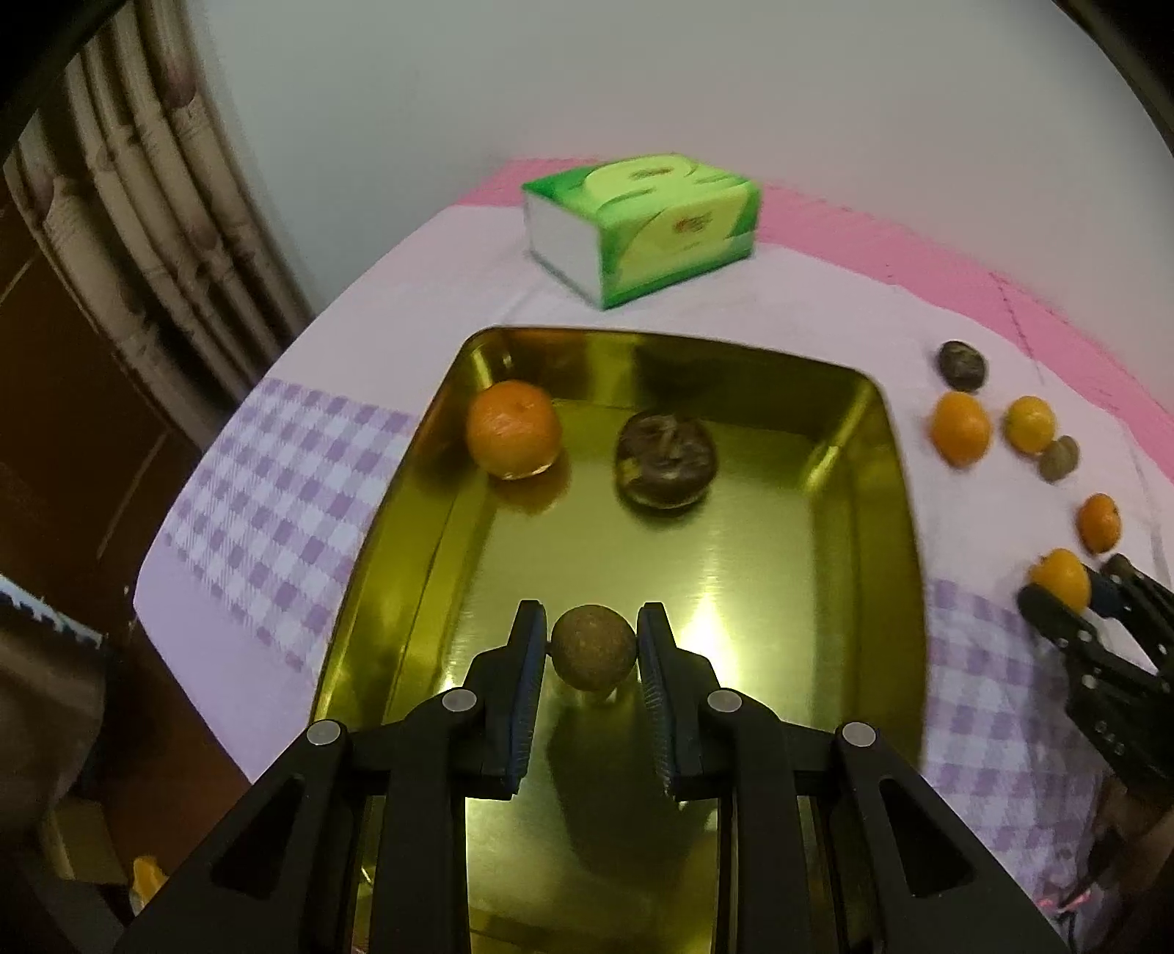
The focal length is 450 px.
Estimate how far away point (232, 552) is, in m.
0.191
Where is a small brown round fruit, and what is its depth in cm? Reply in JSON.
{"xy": [592, 648], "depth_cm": 10.9}
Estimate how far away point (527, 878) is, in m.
0.116
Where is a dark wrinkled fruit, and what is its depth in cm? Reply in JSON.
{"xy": [665, 457], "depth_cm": 17.0}
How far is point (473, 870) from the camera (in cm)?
11.7
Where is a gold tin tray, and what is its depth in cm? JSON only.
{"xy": [891, 514], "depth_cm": 13.7}
